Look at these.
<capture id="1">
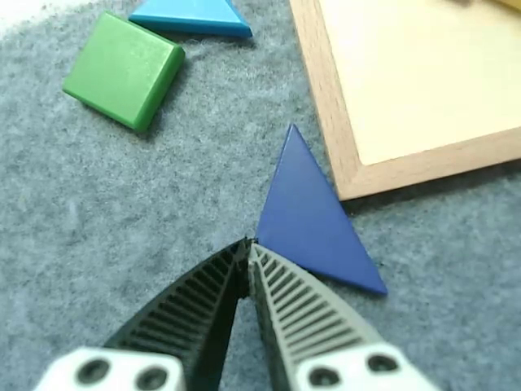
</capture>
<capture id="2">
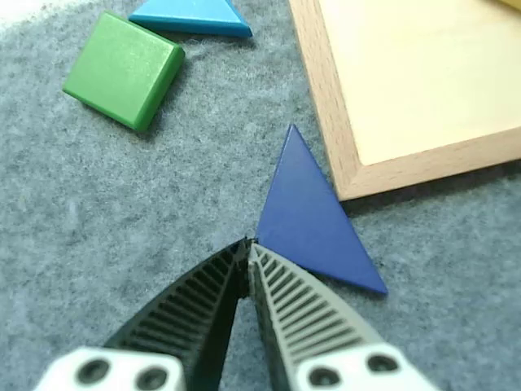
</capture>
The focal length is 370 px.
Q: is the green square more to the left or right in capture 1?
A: Left.
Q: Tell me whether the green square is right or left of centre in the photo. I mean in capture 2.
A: Left.
